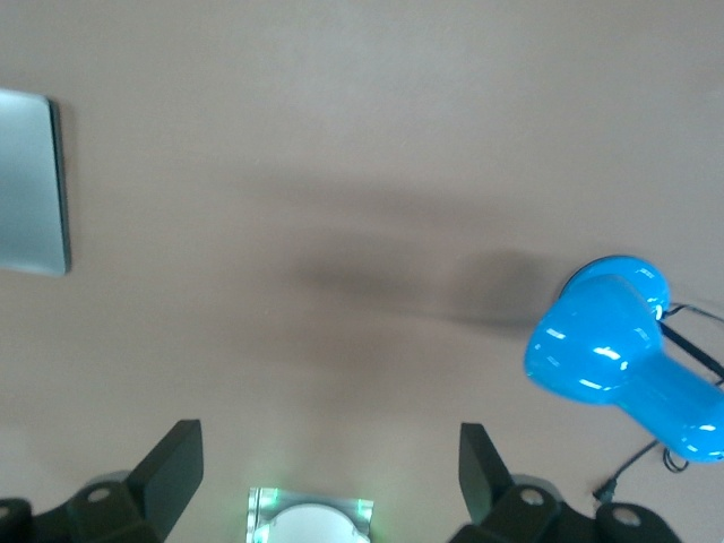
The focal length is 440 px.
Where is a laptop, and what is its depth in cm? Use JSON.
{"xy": [28, 180], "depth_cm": 50.8}
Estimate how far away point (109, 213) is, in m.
0.53
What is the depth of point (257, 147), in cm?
50.4
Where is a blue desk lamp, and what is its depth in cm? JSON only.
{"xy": [611, 351], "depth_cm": 31.7}
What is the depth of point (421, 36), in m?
0.46
